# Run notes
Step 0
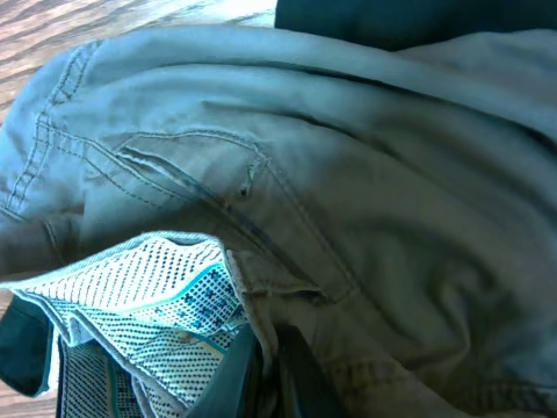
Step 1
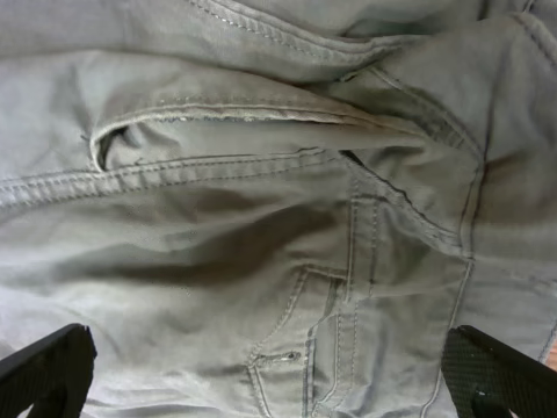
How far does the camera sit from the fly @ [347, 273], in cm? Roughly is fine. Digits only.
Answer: 18
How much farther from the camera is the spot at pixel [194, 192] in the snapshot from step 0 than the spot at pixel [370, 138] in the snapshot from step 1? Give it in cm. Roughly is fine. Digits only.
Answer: 4
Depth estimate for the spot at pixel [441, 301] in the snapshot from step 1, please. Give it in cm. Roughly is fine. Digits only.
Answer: 19
